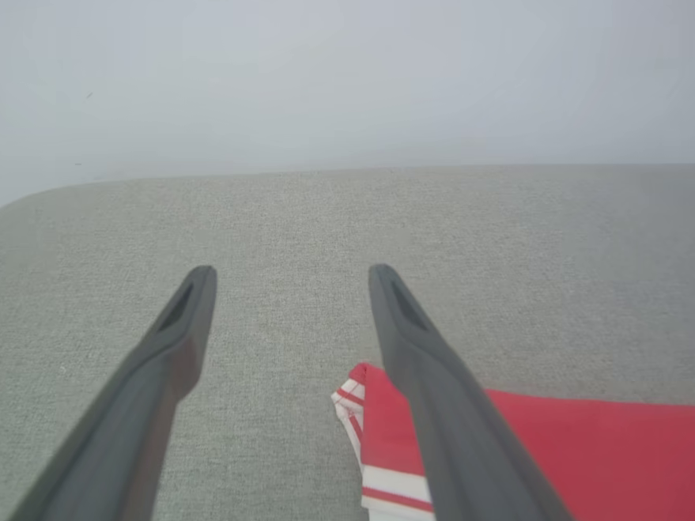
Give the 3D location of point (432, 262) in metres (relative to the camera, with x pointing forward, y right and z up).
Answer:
(0.327, 0.069, -0.002)

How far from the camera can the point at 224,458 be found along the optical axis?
8.20 inches

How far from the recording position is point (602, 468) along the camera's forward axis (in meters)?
0.207

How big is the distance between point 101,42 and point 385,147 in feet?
1.452

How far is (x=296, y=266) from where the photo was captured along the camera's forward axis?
31.8 cm

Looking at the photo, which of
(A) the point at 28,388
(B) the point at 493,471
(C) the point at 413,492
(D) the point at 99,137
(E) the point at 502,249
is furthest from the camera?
(D) the point at 99,137

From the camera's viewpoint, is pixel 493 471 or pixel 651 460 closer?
pixel 493 471

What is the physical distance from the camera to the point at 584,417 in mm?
228

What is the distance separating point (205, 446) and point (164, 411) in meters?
0.166

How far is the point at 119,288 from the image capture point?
29.4cm

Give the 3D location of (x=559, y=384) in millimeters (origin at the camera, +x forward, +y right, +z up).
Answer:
(253, 131, -77)

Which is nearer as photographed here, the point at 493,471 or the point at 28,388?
the point at 493,471

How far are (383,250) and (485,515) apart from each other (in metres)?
0.285

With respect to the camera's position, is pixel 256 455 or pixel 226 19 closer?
pixel 256 455

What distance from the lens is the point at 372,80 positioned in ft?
1.842

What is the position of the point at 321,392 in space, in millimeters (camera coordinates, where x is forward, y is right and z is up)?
(240, -16, -82)

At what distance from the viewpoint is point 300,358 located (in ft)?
0.839

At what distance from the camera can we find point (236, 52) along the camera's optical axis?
51.3 cm

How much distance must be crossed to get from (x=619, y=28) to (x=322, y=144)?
0.453 metres

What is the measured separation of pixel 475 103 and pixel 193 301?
0.621 m

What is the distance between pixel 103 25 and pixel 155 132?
0.514 ft

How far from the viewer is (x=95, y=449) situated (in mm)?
57

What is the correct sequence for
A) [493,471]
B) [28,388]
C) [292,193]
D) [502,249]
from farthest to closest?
[292,193] → [502,249] → [28,388] → [493,471]
